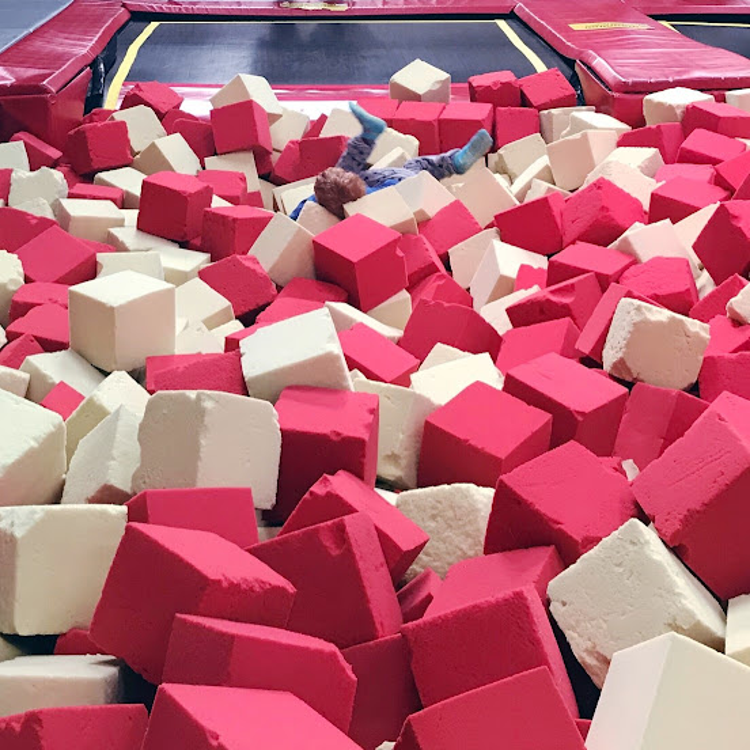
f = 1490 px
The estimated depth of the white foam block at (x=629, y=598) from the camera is 2.18 m.
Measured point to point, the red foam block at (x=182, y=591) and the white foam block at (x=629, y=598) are 0.65 m apart.
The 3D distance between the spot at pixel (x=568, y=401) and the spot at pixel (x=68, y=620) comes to 0.92 m.
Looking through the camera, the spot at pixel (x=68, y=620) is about 2.32 m away.
